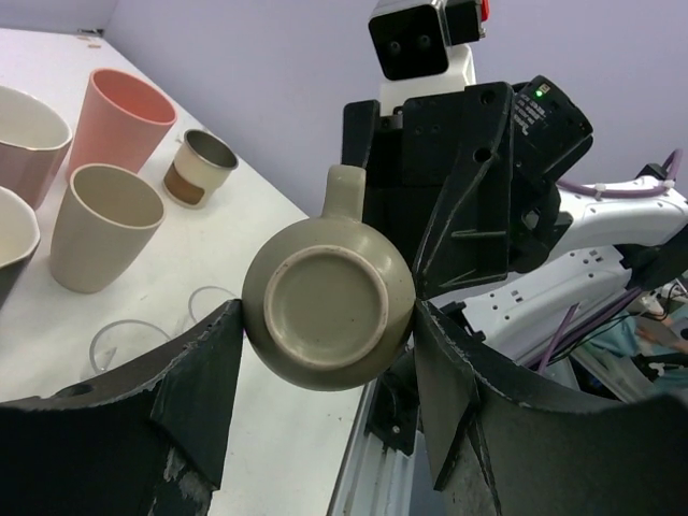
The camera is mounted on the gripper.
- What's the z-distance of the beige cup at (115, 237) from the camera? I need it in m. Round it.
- 0.34 metres, roughly.
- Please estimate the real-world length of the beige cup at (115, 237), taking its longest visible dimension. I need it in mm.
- I'd put the beige cup at (115, 237) at 119 millimetres.
